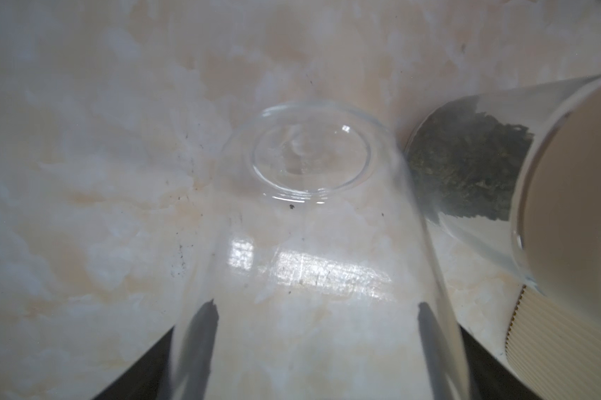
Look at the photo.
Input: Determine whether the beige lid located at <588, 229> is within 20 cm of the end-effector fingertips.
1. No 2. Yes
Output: 2
